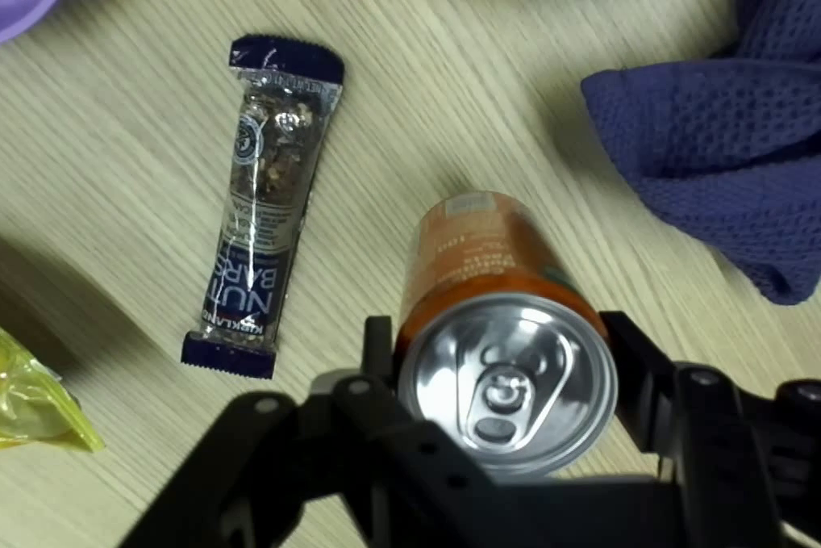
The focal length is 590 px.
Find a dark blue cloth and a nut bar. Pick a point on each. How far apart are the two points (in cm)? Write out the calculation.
Dark blue cloth: at (745, 154), depth ≈ 20.8 cm
Nut bar: at (264, 211), depth ≈ 25.2 cm
Gap across the image ≈ 17.9 cm
Depth gap = 25.2 − 20.8 = 4.4 cm
Total distance = √(gap across the image² + depth gap²) = √(17.9² + 4.4²) = 18.4 cm
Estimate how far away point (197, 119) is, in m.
0.26
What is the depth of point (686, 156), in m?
0.22
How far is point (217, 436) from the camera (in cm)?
10.5
